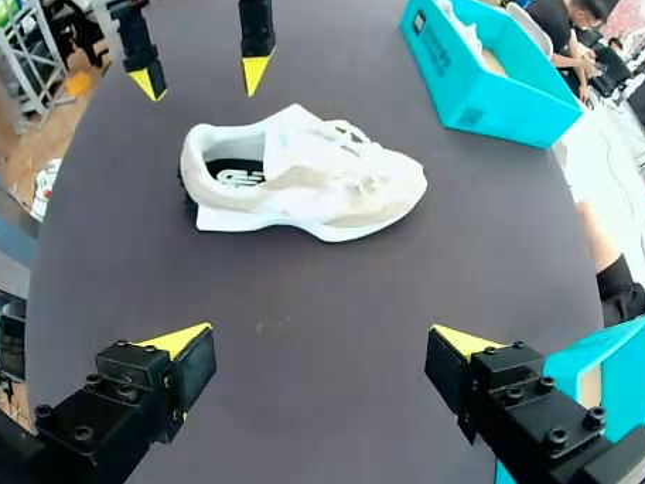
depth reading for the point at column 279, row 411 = 11 inches
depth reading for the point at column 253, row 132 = 12 inches
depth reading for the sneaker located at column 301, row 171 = 10 inches
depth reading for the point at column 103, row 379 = 2 inches
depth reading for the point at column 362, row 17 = 22 inches
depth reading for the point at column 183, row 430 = 10 inches
